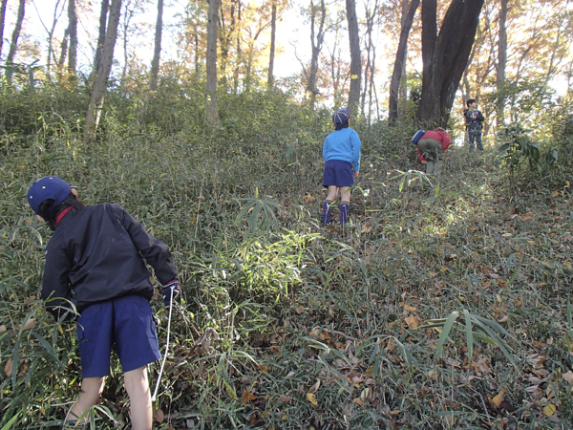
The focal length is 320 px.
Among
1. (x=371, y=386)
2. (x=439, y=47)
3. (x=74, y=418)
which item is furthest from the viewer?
(x=439, y=47)

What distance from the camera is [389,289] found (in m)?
3.27

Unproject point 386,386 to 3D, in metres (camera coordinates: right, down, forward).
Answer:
(0.77, 1.33, 2.49)

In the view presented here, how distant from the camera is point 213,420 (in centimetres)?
231

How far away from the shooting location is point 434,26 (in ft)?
24.6

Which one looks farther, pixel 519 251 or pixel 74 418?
pixel 519 251

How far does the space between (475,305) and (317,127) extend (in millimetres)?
5204

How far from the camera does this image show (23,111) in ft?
19.4

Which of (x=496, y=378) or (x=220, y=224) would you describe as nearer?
(x=496, y=378)

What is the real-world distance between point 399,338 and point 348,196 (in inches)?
88.2

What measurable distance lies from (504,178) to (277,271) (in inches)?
179

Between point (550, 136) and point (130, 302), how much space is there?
7.41 metres

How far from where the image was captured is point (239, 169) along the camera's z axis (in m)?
5.21

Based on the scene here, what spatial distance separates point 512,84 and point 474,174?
4.04 meters

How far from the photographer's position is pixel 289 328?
9.83 feet

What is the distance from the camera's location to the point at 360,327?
3.04 metres

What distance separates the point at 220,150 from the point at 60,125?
8.75 feet

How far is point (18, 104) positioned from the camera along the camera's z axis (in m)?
5.89

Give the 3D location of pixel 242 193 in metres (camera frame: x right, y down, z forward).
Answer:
(-0.65, -0.32, 4.74)

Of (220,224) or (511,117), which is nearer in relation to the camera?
(220,224)

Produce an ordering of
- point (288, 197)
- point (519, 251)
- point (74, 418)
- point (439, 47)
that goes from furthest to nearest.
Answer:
1. point (439, 47)
2. point (288, 197)
3. point (519, 251)
4. point (74, 418)

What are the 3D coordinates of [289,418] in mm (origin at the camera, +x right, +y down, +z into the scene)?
(24, 1475, 2340)

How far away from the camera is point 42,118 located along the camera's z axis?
563 cm
